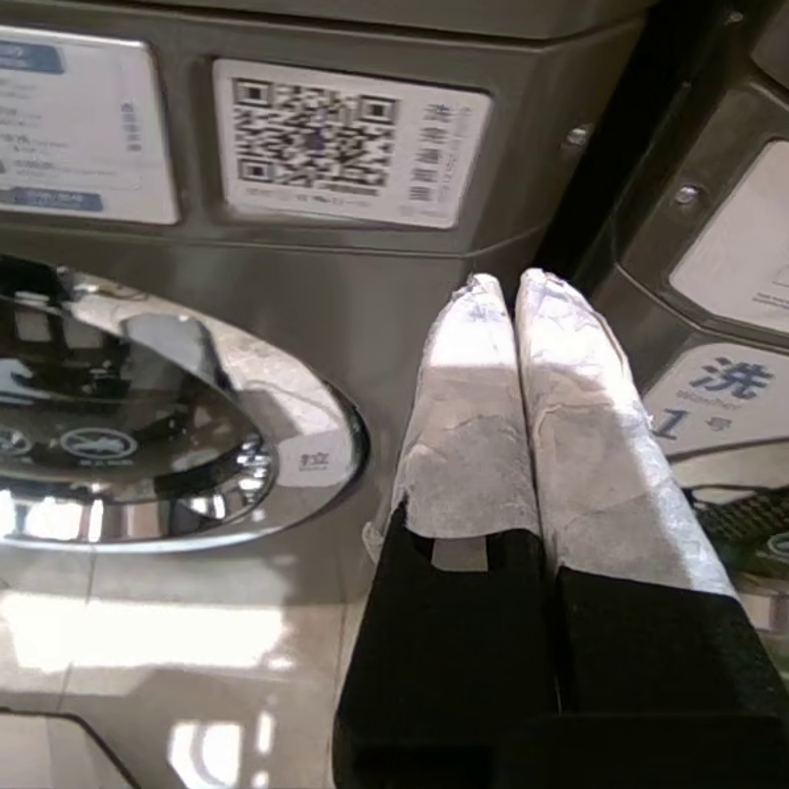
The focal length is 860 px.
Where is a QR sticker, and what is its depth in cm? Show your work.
Position in the image: (346, 147)
Edge pixels: (220, 132), (473, 157)
Apparent size = √((473 - 220)² + (157 - 132)²) = 254 px
Real size ≈ 9.9 cm
Depth = focal length × real size / apparent size = 860 × 9.9 / 254 = 33.5 cm
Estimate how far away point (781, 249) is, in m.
0.353
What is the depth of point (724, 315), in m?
0.402
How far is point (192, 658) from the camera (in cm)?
109.5
